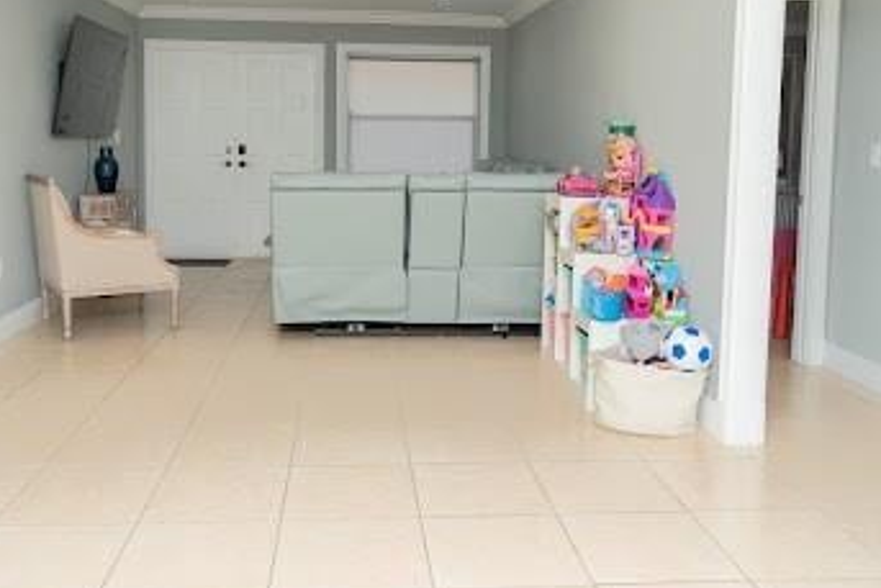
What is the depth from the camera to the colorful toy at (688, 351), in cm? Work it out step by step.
Opposite edges: (662, 348), (714, 348)
True span across the view ≈ 20.1 cm
Span in the image = 714 − 662 = 52 px
Focal length ≈ 850 px
Depth = focal length × true span / span in the image = 850 × 20.1 / 52 = 328.6 cm
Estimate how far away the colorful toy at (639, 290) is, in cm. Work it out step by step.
Opposite edges: (639, 262), (639, 319)
True span across the view ≈ 24.6 cm
Span in the image = 319 − 262 = 57 px
Depth = focal length × true span / span in the image = 850 × 24.6 / 57 = 366.8 cm
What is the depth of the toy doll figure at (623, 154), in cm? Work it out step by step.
Opposite edges: (626, 122), (622, 196)
True span across the view ≈ 36.2 cm
Span in the image = √((626 − 622)² + (196 − 122)²) = 74 px
Depth = focal length × true span / span in the image = 850 × 36.2 / 74 = 415.8 cm
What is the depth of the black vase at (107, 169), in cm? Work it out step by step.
Opposite edges: (106, 143), (106, 194)
True span across the view ≈ 38.6 cm
Span in the image = 194 − 143 = 51 px
Depth = focal length × true span / span in the image = 850 × 38.6 / 51 = 643.3 cm
